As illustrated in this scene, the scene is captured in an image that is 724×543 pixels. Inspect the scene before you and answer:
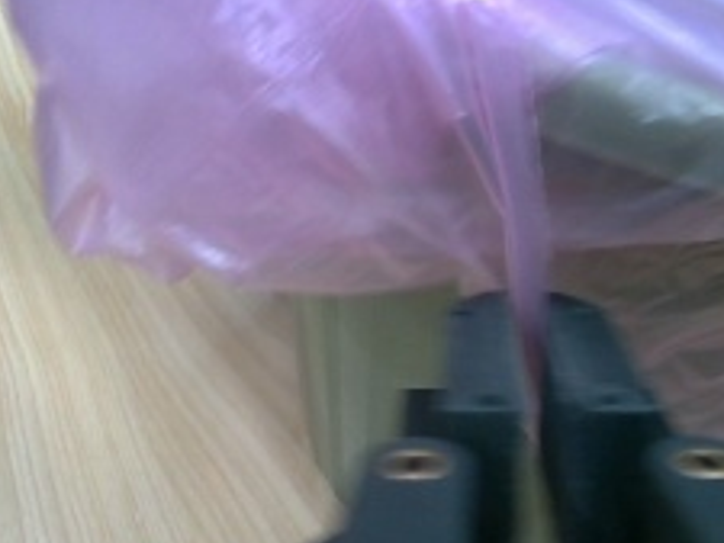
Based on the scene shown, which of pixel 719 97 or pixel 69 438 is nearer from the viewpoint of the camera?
pixel 719 97

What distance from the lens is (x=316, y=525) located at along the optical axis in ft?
0.81

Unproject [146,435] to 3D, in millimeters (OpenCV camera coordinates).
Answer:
(-78, 61, 268)

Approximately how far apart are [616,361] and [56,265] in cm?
29.3

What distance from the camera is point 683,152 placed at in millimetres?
96

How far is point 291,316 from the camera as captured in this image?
0.31 metres

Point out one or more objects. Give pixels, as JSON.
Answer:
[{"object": "pink film", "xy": [522, 255]}]

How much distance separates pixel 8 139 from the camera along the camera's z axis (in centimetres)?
38.8

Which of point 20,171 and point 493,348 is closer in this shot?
point 493,348

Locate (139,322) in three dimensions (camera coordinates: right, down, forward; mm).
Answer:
(-91, 22, 306)

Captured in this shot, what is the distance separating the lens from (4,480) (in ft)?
0.83

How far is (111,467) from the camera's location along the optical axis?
25.8 cm

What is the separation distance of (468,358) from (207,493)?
0.19 metres

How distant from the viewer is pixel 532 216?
0.11 meters

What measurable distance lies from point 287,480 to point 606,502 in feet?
0.65

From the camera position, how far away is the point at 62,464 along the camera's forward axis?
0.846 feet

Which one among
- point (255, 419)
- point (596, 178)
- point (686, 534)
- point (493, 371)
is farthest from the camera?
point (255, 419)

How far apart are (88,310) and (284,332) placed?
0.08m
